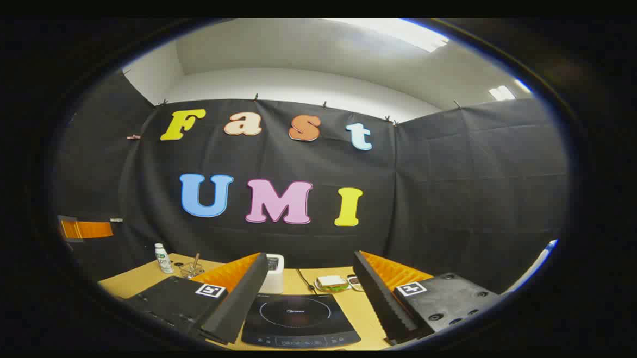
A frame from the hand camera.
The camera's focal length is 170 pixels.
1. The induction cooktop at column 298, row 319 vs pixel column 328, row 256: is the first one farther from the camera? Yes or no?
No
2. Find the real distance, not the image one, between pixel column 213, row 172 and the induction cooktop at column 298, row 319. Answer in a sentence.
The induction cooktop at column 298, row 319 lies at a distance from pixel column 213, row 172 of about 92.0 cm.
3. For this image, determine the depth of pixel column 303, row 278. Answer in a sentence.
Pixel column 303, row 278 lies at roughly 65.5 cm from the camera.
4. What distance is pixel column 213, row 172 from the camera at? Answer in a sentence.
In camera coordinates, pixel column 213, row 172 has a depth of 81.5 cm.
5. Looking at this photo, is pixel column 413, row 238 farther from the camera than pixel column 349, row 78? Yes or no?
No
